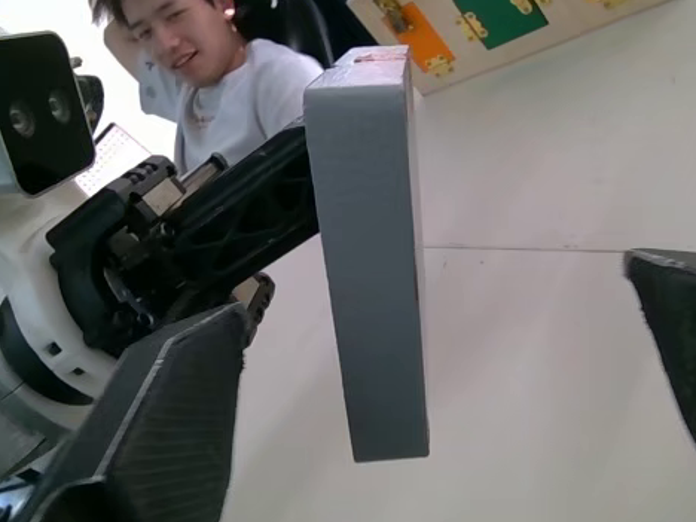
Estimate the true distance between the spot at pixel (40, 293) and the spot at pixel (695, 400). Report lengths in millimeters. Close to 156 millimeters.
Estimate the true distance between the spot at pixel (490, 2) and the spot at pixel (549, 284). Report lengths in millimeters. Close to 329 millimeters.
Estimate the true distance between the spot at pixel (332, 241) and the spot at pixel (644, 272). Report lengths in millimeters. Close to 53 millimeters.
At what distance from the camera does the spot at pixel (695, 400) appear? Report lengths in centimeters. Around 7.7 centimeters.
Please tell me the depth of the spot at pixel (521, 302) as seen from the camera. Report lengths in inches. Maybe 12.5 inches.
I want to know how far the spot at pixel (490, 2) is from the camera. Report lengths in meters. It's 0.527 meters away.
